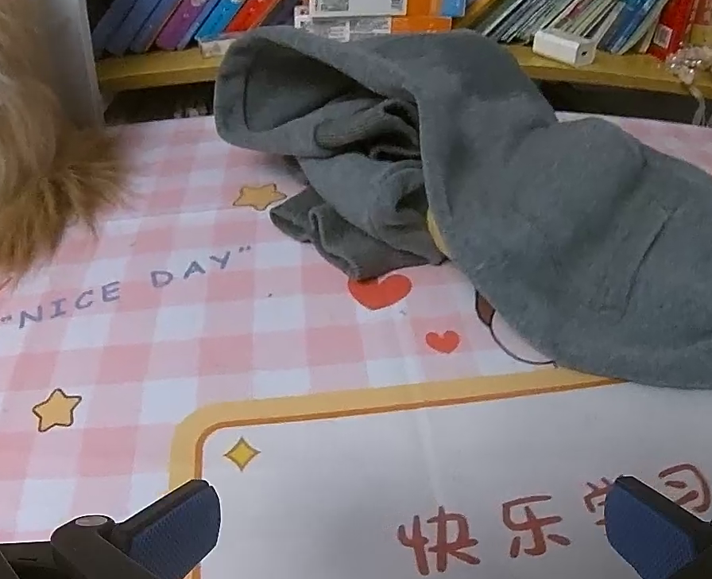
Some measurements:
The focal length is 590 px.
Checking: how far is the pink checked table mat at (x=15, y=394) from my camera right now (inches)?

10.2 inches

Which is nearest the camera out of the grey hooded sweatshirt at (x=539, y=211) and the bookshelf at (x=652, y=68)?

the grey hooded sweatshirt

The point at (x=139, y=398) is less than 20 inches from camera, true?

yes

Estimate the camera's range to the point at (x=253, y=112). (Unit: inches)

16.1 inches

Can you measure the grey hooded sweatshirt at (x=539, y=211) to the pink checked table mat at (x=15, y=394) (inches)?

10.9 inches

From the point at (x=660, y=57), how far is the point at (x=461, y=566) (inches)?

25.2 inches

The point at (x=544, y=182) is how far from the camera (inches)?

11.7 inches

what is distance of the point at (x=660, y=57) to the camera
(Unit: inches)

23.6 inches

